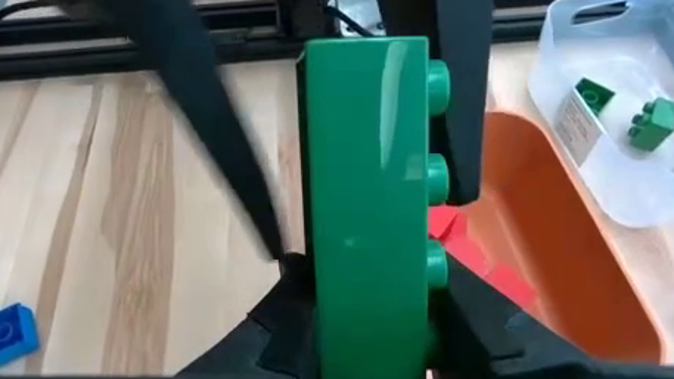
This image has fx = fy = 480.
farther item, the orange bin near (556,248) vs the spot at (269,108):
The spot at (269,108).
the spot at (185,272)/the spot at (612,329) farther from lens:
The spot at (185,272).
which nearer the spot at (14,316) or the spot at (67,241):
The spot at (14,316).
the spot at (285,291) depth from viewpoint:
8.4 cm.
camera depth of the spot at (106,152):
43.8 cm.
Euclidean distance the spot at (612,329) to the orange bin near (556,248):
6.6 cm.
